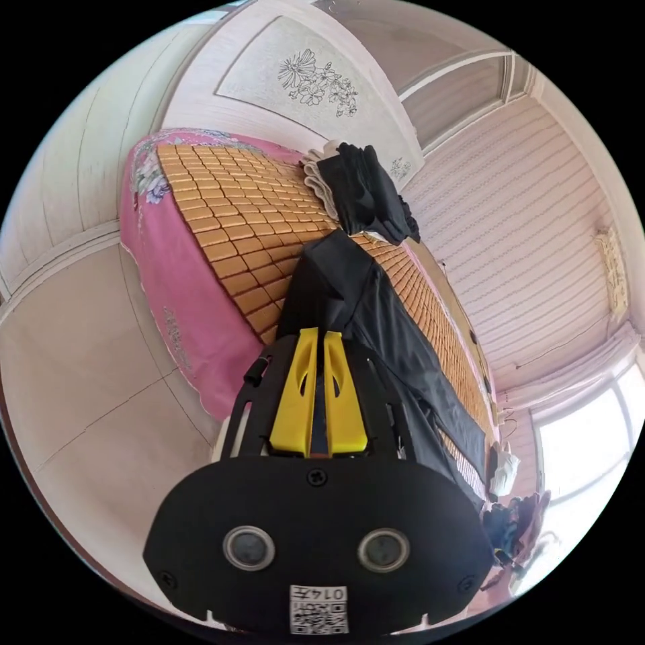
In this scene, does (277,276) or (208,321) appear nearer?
(208,321)

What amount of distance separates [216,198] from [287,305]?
211 millimetres

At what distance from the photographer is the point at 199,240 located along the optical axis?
0.594 ft

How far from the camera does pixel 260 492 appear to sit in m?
0.041

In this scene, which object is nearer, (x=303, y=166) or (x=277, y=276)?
(x=277, y=276)

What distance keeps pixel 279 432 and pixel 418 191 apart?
7.420 feet

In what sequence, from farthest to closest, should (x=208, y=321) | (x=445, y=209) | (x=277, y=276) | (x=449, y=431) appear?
(x=445, y=209)
(x=449, y=431)
(x=277, y=276)
(x=208, y=321)

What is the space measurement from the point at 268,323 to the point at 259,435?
15.1 cm

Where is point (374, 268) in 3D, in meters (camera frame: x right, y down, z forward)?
(0.111, -0.136, 0.403)

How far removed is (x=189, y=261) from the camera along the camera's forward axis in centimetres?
17.9

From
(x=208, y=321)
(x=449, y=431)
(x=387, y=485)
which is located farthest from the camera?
(x=449, y=431)

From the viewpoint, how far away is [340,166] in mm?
352

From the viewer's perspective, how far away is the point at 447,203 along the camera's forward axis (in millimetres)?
1412

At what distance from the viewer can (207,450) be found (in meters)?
0.485

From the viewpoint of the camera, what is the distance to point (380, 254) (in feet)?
1.812

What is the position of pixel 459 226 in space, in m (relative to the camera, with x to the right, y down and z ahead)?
(1.351, -1.030, 1.444)

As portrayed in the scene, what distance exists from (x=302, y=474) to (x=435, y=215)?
222.1 cm

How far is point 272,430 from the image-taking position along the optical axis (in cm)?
6.4

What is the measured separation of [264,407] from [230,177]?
1.297ft

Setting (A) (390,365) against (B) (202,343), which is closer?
(B) (202,343)

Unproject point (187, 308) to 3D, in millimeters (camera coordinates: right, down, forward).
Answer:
(-157, -24, 184)

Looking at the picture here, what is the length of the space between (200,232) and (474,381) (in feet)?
4.180

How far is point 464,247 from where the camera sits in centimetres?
151.0
